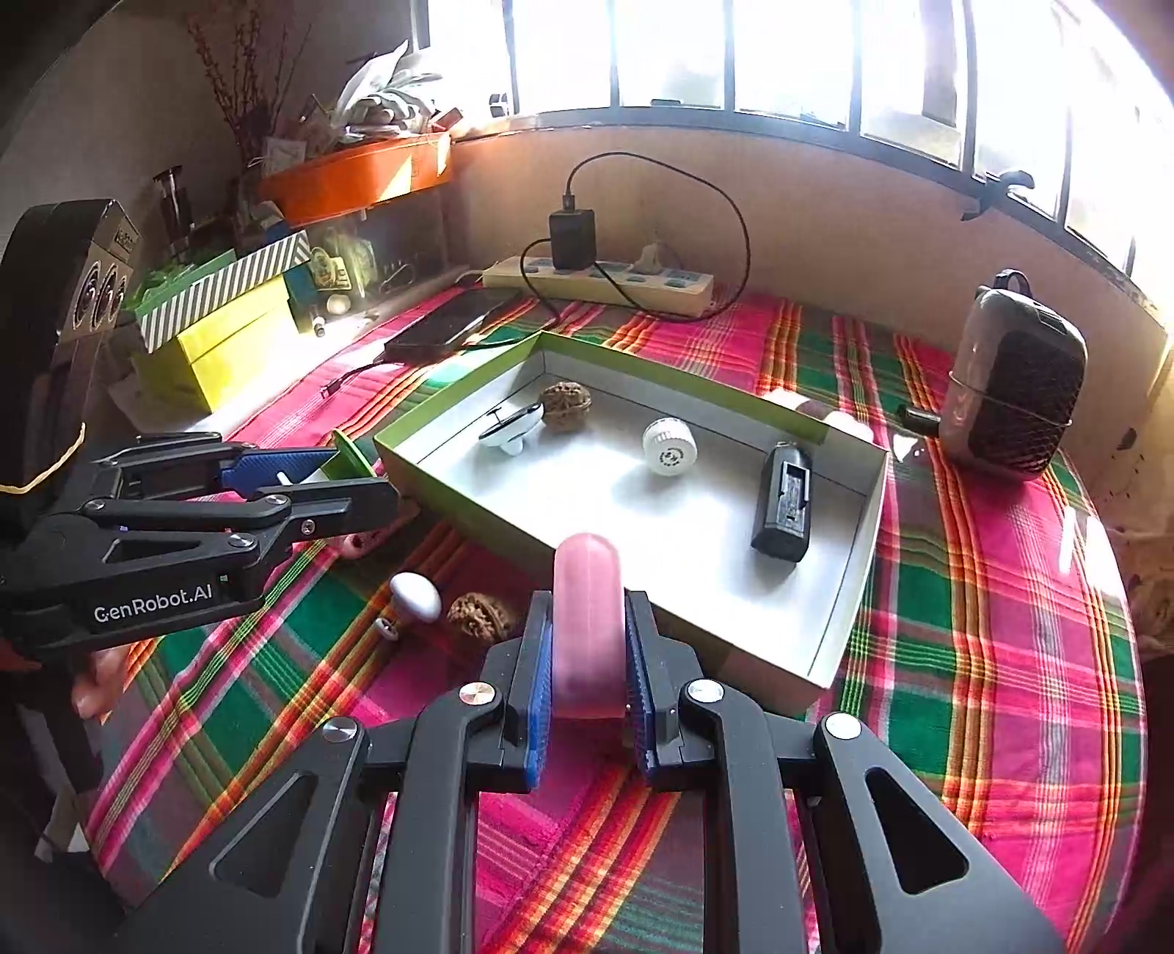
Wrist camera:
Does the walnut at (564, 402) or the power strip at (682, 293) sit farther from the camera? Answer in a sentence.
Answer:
When the walnut at (564, 402) and the power strip at (682, 293) are compared by camera distance, the farther is the power strip.
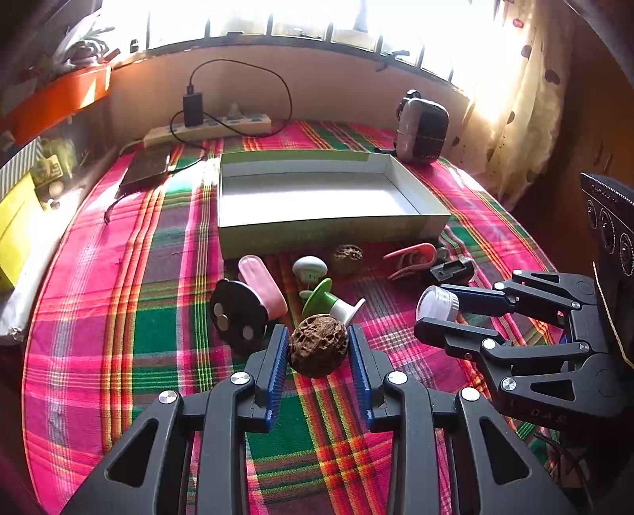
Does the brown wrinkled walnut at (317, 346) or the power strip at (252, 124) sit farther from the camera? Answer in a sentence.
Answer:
When the brown wrinkled walnut at (317, 346) and the power strip at (252, 124) are compared by camera distance, the farther is the power strip.
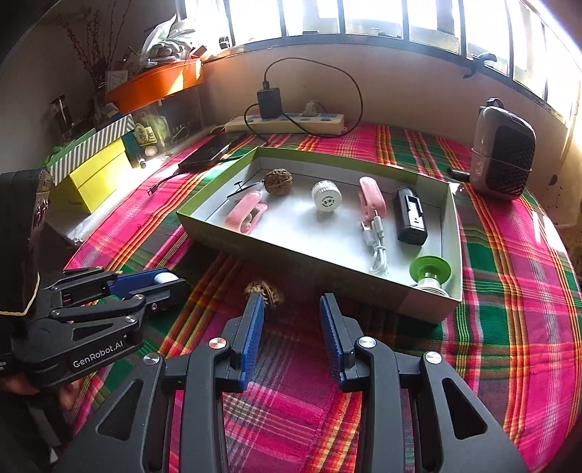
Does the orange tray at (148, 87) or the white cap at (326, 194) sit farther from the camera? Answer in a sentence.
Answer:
When the orange tray at (148, 87) and the white cap at (326, 194) are compared by camera distance, the farther is the orange tray.
